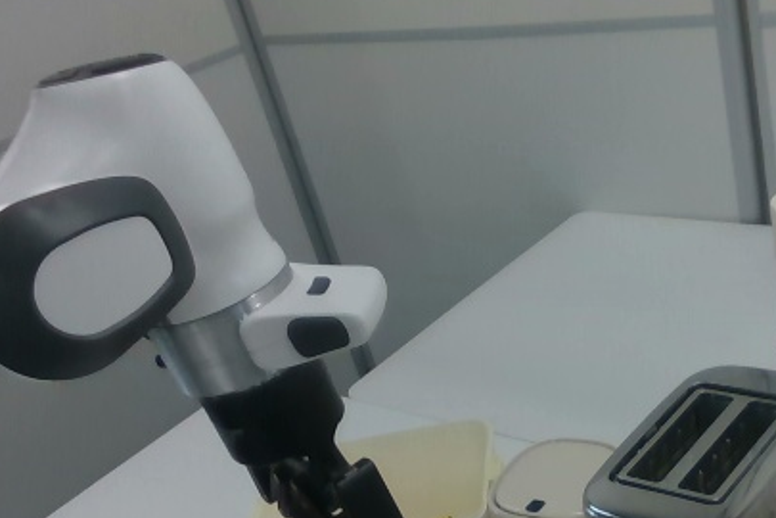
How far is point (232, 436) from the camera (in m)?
0.68
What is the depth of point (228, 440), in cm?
68.4
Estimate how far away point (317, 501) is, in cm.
70.5
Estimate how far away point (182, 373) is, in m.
0.65
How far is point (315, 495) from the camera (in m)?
0.71
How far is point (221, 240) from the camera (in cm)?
61.7
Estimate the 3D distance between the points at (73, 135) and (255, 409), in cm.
17.6
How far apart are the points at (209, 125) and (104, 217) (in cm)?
8.7
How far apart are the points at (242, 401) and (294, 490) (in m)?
0.07
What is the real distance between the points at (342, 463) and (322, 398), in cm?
4.1
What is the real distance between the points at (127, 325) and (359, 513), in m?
0.17
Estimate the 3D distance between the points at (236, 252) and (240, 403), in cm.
8.9
